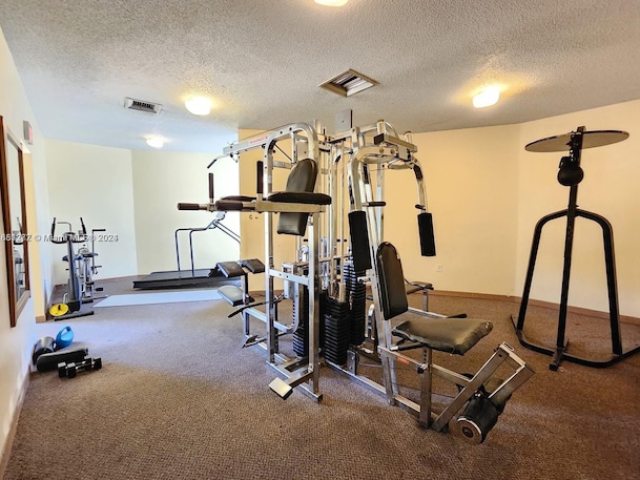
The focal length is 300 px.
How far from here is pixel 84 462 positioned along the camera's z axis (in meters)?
1.48

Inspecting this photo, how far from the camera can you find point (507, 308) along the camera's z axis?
387 centimetres

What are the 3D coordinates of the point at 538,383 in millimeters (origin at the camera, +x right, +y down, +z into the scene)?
(1596, 1050, 2176)

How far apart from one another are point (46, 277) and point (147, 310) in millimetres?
1356

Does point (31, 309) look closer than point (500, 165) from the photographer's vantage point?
Yes

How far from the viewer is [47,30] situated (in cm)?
191

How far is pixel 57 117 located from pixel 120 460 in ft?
13.0

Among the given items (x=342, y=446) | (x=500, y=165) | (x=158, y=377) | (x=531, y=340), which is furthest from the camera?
(x=500, y=165)

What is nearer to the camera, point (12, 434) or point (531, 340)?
point (12, 434)

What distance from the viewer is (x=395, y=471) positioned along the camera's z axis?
144 cm

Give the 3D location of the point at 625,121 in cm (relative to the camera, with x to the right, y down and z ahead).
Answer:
(333, -129, 323)

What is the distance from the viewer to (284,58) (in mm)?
2254

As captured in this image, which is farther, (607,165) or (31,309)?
(607,165)

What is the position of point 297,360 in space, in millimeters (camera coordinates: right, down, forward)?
(-177, 972, 2396)

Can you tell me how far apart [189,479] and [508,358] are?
1617 millimetres

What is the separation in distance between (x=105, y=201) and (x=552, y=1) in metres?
6.34

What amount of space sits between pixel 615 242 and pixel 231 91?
14.6 feet

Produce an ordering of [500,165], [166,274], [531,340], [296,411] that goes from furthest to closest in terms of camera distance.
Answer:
[166,274]
[500,165]
[531,340]
[296,411]

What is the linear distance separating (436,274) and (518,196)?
153 centimetres

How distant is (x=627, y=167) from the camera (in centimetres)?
325

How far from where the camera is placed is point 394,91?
289cm

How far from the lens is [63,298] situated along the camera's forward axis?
4226 millimetres

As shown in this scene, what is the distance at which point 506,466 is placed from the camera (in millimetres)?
1466
